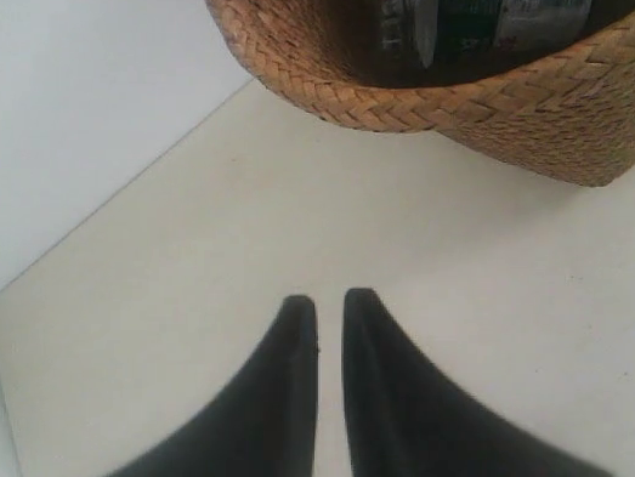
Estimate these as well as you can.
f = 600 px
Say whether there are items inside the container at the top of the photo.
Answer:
Yes, there are some items inside it.
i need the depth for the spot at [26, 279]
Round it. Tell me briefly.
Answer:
It's 0.69 meters away.
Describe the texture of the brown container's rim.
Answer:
Braided, woven strands
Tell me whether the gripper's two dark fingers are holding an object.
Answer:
No, there is nothing between the fingers.
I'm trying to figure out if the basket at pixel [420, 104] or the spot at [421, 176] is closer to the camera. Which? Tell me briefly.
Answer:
That would be the basket at pixel [420, 104].
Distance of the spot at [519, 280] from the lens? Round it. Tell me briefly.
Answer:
I'd say 0.42 meters.
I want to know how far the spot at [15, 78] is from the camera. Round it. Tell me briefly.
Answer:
The depth is 0.44 meters.
